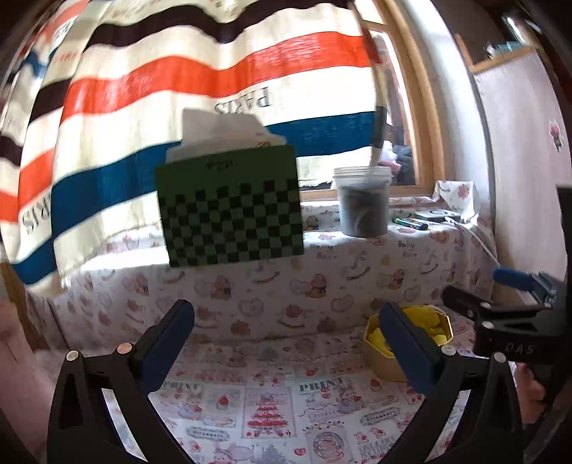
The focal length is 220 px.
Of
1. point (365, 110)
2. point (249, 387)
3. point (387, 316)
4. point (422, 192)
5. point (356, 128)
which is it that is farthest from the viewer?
point (422, 192)

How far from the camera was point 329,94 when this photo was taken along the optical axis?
26.8cm

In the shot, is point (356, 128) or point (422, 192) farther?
point (422, 192)

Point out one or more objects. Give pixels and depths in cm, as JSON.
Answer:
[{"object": "box", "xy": [379, 361], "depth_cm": 20.8}]

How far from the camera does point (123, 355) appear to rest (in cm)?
5.5

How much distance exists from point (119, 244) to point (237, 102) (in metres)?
0.369

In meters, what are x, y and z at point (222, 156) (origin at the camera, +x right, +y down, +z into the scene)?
(-0.069, -0.091, 0.227)

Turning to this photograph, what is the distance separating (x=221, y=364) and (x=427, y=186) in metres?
0.565

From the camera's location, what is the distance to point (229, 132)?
0.273 metres

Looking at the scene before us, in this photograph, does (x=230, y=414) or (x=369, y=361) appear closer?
(x=230, y=414)

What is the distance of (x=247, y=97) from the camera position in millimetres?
313

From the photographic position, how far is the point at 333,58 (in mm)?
235

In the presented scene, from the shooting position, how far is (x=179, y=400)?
185 mm

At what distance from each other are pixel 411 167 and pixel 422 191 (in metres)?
0.072

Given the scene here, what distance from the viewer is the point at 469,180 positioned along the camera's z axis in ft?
1.168

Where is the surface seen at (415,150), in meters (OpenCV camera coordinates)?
(0.323, -0.218, 0.439)

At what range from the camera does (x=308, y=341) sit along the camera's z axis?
30.2cm

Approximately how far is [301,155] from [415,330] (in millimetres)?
326
